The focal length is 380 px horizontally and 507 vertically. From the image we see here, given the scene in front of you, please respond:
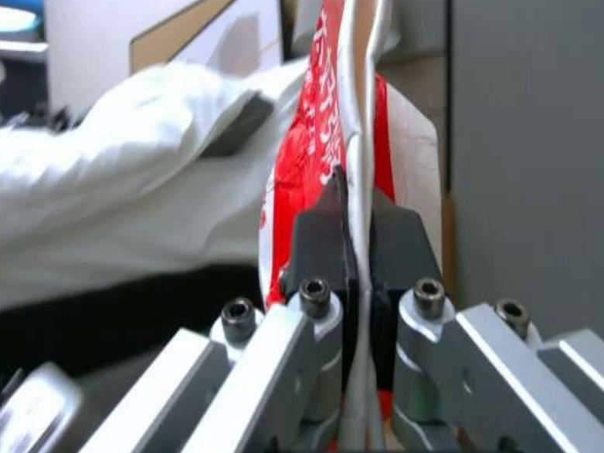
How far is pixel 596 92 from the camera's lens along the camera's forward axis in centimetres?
80.5

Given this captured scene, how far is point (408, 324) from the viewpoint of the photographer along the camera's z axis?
8.8 centimetres

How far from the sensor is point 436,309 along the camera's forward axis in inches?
3.51

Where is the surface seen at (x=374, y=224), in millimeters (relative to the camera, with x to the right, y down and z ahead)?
(22, -1, 116)

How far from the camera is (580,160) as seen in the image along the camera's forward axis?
0.842m

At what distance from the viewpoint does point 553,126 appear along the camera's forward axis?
0.867m

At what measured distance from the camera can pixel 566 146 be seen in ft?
2.810

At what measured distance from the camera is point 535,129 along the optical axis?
0.895 meters

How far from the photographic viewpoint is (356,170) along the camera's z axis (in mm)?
114

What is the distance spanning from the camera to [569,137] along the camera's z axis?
849 millimetres
